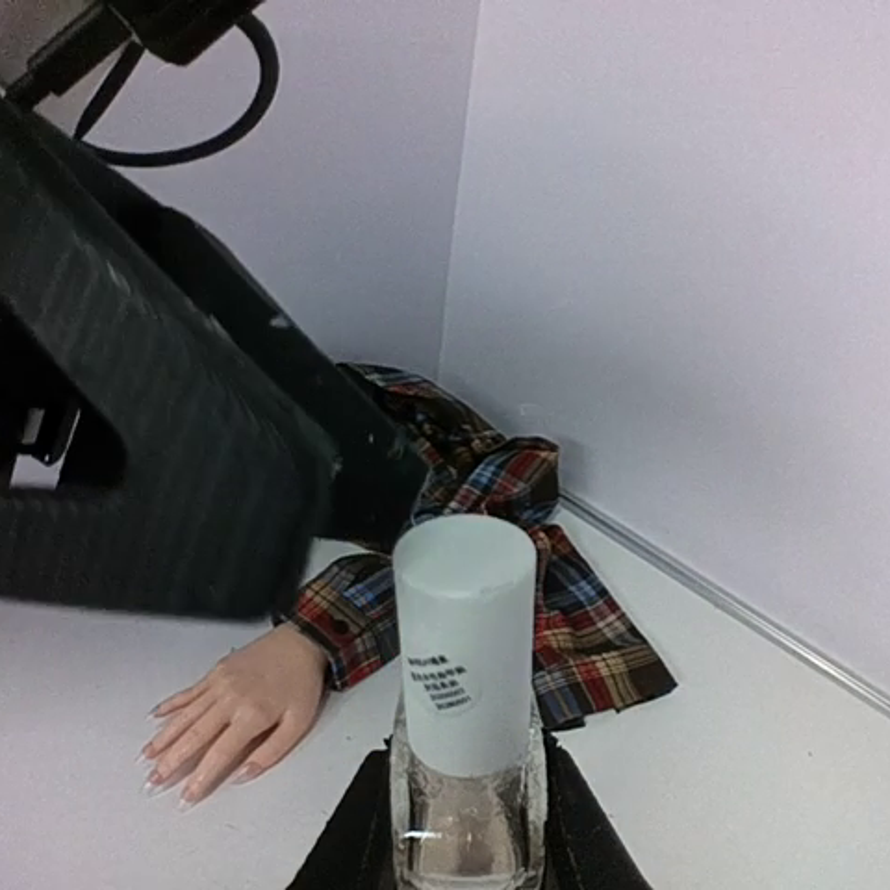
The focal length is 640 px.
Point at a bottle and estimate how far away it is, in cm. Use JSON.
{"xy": [470, 751], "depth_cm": 7.2}
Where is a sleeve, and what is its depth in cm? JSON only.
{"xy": [345, 610], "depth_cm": 50.6}
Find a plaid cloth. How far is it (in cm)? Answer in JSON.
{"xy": [597, 666], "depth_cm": 52.3}
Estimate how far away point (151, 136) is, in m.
0.47
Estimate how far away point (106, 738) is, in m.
0.41
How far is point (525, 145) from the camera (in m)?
0.68
